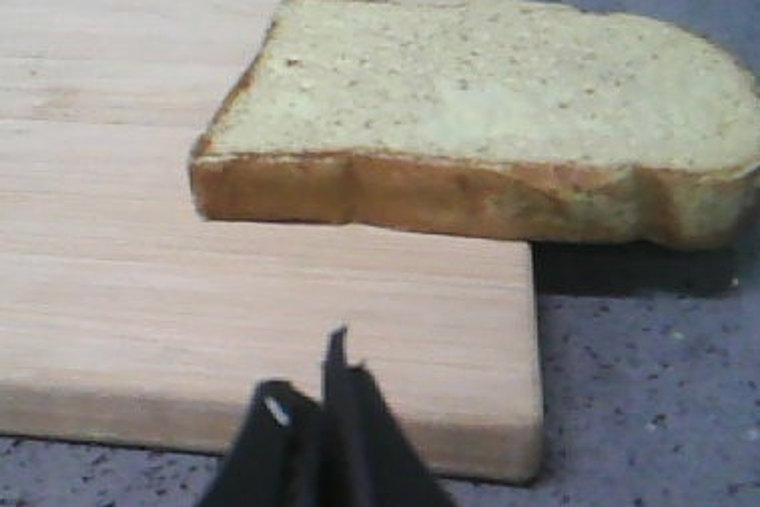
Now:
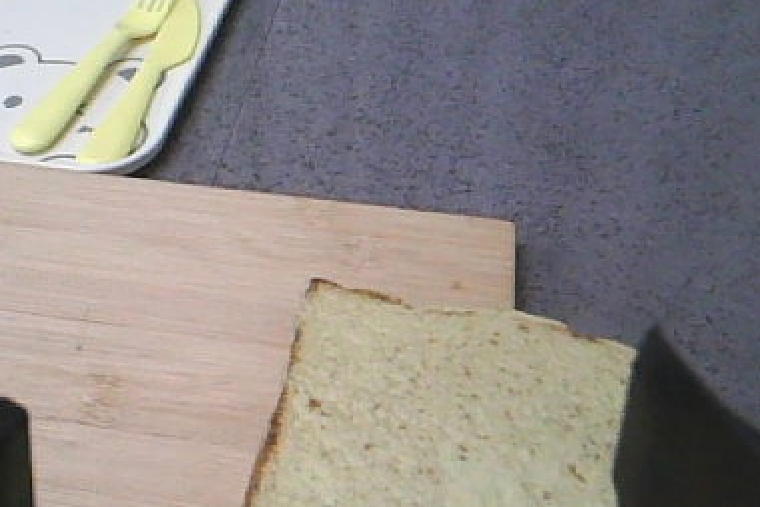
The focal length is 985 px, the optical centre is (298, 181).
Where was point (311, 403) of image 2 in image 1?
[289, 62]
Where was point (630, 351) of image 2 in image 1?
[646, 20]
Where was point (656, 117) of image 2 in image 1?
out of view
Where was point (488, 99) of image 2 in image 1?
out of view
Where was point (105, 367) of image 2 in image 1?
[60, 83]
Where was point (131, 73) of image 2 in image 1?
out of view
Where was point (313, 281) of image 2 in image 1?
out of view
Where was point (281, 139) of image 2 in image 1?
out of view
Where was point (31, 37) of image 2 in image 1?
out of view
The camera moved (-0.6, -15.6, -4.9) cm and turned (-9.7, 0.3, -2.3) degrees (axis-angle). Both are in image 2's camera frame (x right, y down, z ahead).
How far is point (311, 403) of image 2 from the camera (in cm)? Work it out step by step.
Same point in image 1: (289, 62)
Lens distortion: small
With the camera's turn undone = (289, 62) rotated by (9.7, -0.3, 2.3) degrees = (292, -113)
Shift in y = -113 - 403 = -516 px
Pixels from centre = -113 - 181 = -294 px
Depth = (focal length * move down - pixels from centre * move ahead) / shift = (985 * (-15.6) - (-294) * (-4.9)) / (-516) = (-15366 - 1440.6) / (-516) = -16806.6 / (-516) = 32.6 cm
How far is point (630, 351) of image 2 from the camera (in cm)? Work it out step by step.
Same point in image 1: (646, 20)
Lens distortion: small
With the camera's turn undone = (646, 20) rotated by (9.7, -0.3, 2.3) degrees = (665, -142)
Shift in y = -142 - 351 = -493 px
Pixels from centre = -142 - 181 = -323 px
Depth = (focal length * move down - pixels from centre * move ahead) / shift = (985 * (-15.6) - (-323) * (-4.9)) / (-493) = (-15366 - 1582.7) / (-493) = -16948.7 / (-493) = 34.4 cm
